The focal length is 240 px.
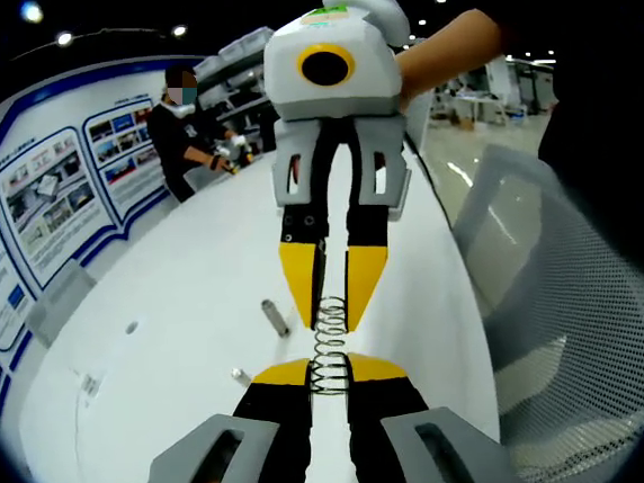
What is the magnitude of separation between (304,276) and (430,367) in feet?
0.567

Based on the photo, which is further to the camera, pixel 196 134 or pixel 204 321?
pixel 196 134

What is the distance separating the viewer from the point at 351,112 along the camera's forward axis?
0.418 feet

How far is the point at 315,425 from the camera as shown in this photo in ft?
0.574

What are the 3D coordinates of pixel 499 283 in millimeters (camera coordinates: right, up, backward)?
(229, -52, -242)

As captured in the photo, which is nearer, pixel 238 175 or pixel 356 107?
pixel 356 107

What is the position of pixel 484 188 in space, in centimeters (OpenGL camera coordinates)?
(24.2, 8.0, -28.9)

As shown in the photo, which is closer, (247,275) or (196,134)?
(247,275)

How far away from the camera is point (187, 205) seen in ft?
3.584

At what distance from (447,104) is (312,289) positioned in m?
5.530

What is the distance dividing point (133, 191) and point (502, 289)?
8.618 feet

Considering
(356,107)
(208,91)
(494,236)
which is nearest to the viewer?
(356,107)

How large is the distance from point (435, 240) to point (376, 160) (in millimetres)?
272

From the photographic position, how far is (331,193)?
629 millimetres

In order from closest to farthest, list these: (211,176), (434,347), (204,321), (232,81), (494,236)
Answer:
(434,347) < (494,236) < (204,321) < (211,176) < (232,81)

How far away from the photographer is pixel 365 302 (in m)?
0.118

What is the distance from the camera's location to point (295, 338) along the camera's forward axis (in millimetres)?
272

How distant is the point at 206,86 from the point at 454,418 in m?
3.381

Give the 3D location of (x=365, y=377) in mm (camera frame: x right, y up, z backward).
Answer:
(17, -53, -81)

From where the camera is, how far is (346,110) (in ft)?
0.416

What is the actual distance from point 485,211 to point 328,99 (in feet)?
0.978

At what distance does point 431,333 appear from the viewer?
0.739ft

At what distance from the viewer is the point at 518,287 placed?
21.0cm
